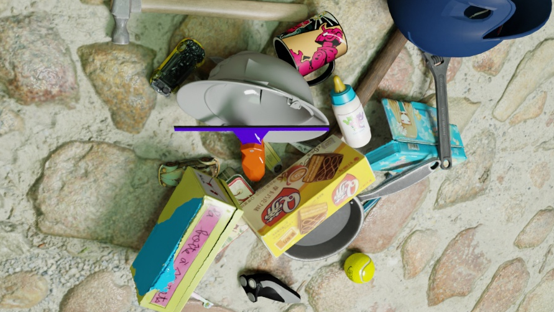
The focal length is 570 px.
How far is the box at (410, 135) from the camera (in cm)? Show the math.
Edge pixels: (365, 154), (465, 154)
Real size ~ 20.1 cm
Size in the image = 465 - 365 = 100 px
Distance from the camera = focal length * real size / size in the image = 570 * 20.1 / 100 = 114.6 cm
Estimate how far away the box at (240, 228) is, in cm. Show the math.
Edge pixels: (165, 163), (235, 240)
Real size ~ 19.2 cm
Size in the image = sqrt((235 - 165)**2 + (240 - 163)**2) = 104 px
Distance from the camera = focal length * real size / size in the image = 570 * 19.2 / 104 = 105.2 cm
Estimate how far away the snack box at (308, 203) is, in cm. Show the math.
Edge pixels: (254, 232), (360, 153)
Real size ~ 23.8 cm
Size in the image = sqrt((360 - 254)**2 + (232 - 153)**2) = 132 px
Distance from the camera = focal length * real size / size in the image = 570 * 23.8 / 132 = 102.8 cm
